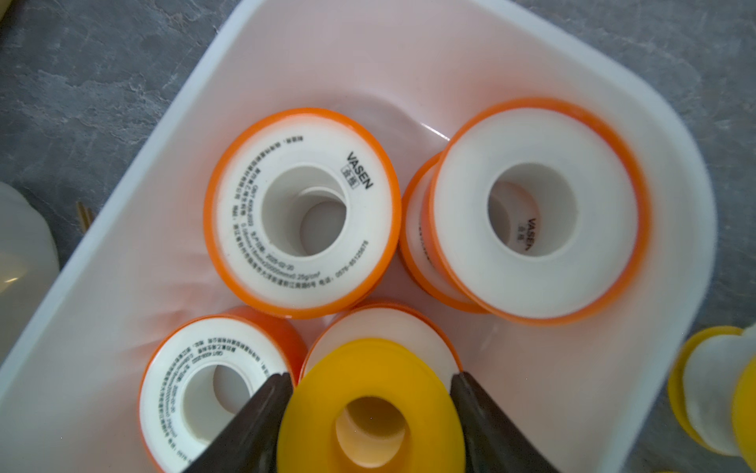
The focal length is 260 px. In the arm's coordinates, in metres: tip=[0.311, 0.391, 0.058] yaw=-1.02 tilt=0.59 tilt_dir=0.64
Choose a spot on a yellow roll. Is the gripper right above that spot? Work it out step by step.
Yellow roll: pixel (371, 368)
Spot straight below the gripper: (371, 386)
Gap right in the image ≈ 0.001 m
Gap up in the image ≈ 0.011 m
Image right, in the arm's axes = (cos(yaw), sin(yaw)) = (cos(-1.02), sin(-1.02)) = (0.523, -0.852)
Image up, in the arm's axes = (-sin(yaw), cos(yaw)) = (0.852, 0.523)
Move = gap right × image right + gap up × image up = 0.001 × (0.523, -0.852) + 0.011 × (0.852, 0.523) = (0.010, 0.005) m
Goal = tip + move = (0.311, 0.391) + (0.010, 0.005) = (0.321, 0.396) m
Distance to move = √(0.010² + 0.005²) = 0.011 m
Lined up (within 0.02 m)? 0.011 < 0.02, so yes
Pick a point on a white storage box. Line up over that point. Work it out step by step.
White storage box: pixel (403, 64)
Spot straight below the gripper: (371, 386)
Gap right in the image ≈ 0.013 m
Gap up in the image ≈ 0.124 m
Image right, in the arm's axes = (cos(yaw), sin(yaw)) = (cos(-1.02), sin(-1.02)) = (0.523, -0.852)
Image up, in the arm's axes = (-sin(yaw), cos(yaw)) = (0.852, 0.523)
Move = gap right × image right + gap up × image up = 0.013 × (0.523, -0.852) + 0.124 × (0.852, 0.523) = (0.112, 0.054) m
Goal = tip + move = (0.311, 0.391) + (0.112, 0.054) = (0.423, 0.445) m
Distance to move = √(0.112² + 0.054²) = 0.124 m
Already lined up (within 0.02 m)? 0.124 ≥ 0.02, so no
